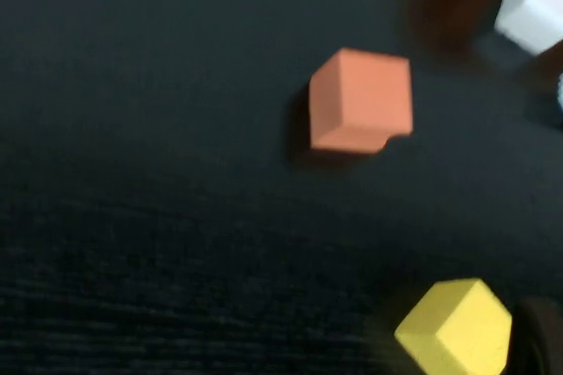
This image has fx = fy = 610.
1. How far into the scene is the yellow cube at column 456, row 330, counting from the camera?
about 26.8 centimetres
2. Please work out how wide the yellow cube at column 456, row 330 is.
about 5.1 centimetres
